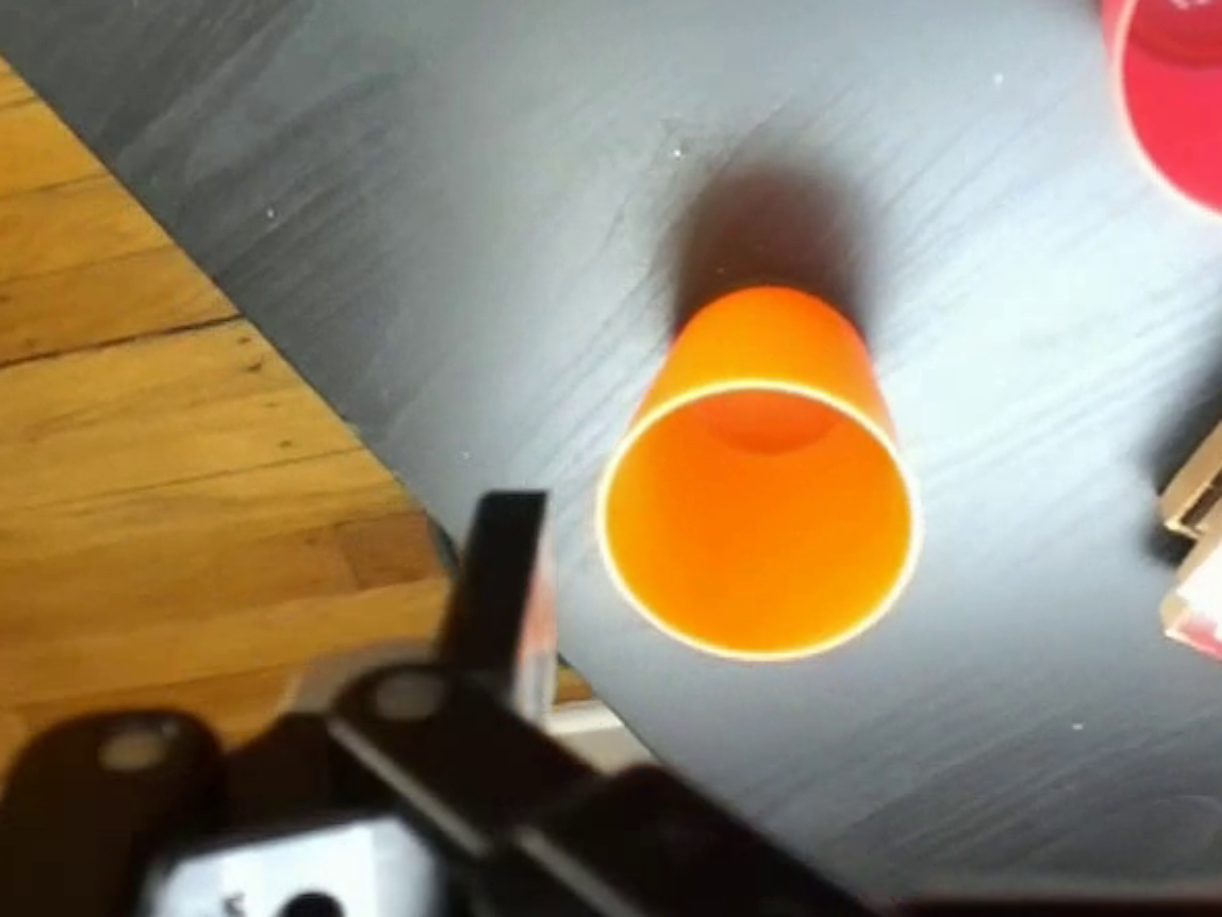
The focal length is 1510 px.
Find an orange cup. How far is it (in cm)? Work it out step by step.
Position in the image: (761, 522)
Opposite edges: (692, 646), (856, 330)
Span in pixels = sqrt((856 - 692)^2 + (646 - 330)^2) = 356 px
Physical span: about 9.3 cm
Depth = focal length * physical span / span in pixels = 1510 * 9.3 / 356 = 39.4 cm
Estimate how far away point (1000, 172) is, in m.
0.401
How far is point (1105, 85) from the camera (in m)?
0.388
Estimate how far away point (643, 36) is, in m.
0.393
